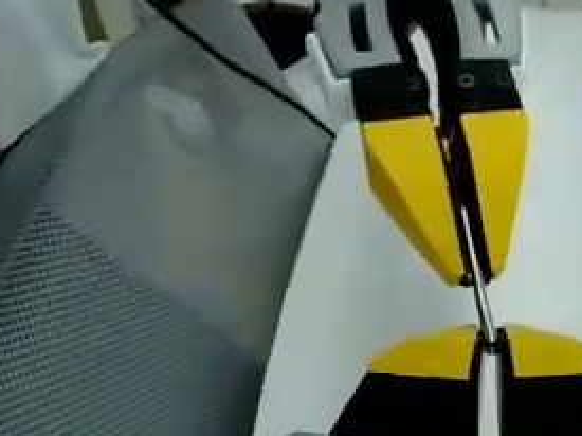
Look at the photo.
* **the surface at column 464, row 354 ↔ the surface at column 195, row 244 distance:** 0.227 m
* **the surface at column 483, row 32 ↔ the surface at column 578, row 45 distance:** 0.377 m
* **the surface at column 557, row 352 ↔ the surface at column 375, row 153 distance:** 0.069 m
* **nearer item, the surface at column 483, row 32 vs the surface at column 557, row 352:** the surface at column 557, row 352
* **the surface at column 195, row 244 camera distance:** 0.295 m
